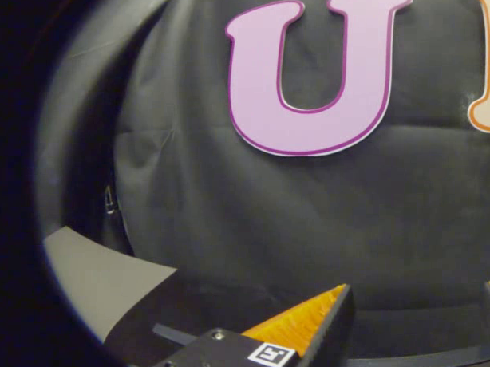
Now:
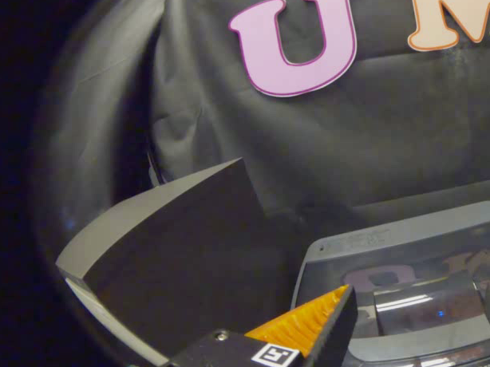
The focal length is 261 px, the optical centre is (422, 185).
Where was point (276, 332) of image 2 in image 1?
on the gripper
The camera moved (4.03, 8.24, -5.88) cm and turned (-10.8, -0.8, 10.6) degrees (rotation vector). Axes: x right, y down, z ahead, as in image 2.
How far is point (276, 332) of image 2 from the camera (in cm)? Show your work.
Same point in image 1: it moves with the camera, so can't triangulate
Depth ≈ 8.1 cm
